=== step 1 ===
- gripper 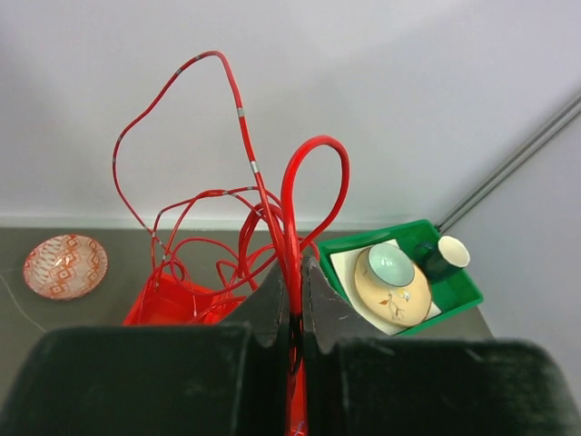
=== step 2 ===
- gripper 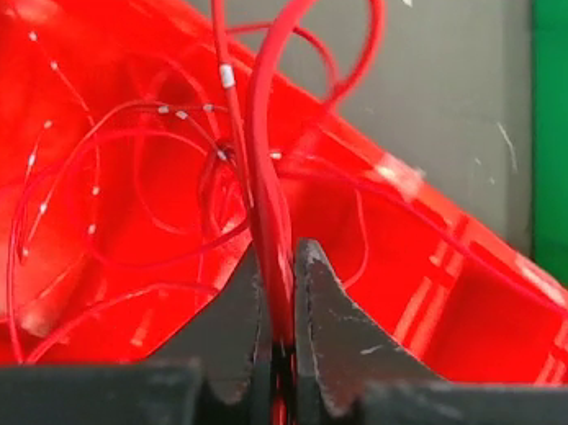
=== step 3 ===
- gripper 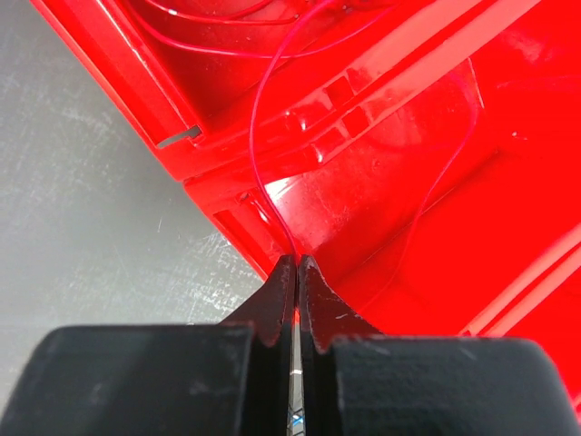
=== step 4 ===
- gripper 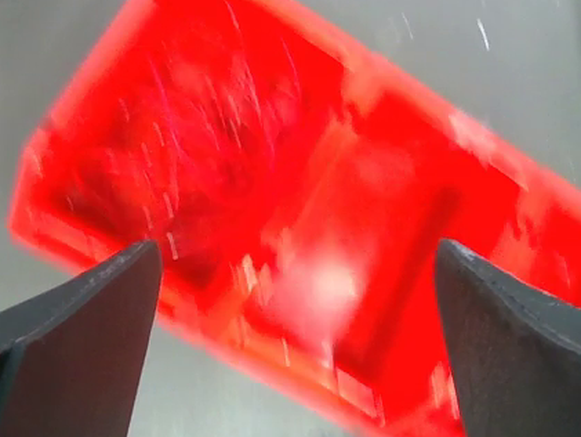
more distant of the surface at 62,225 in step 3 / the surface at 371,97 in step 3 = The surface at 62,225 in step 3
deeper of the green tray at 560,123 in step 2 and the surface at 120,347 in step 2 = The green tray at 560,123 in step 2
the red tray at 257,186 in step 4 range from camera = 33.9 cm
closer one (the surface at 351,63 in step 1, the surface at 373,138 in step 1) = The surface at 351,63 in step 1
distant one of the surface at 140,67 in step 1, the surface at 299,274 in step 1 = The surface at 140,67 in step 1
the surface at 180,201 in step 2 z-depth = 30.3 cm
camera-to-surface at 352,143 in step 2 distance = 27.6 cm
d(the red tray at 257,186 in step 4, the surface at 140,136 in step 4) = 7.8 cm
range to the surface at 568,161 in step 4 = 41.0 cm
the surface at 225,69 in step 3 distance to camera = 15.6 cm
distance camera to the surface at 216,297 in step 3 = 19.4 cm
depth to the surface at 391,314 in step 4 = 36.4 cm
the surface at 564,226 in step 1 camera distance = 76.4 cm
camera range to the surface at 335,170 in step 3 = 19.3 cm
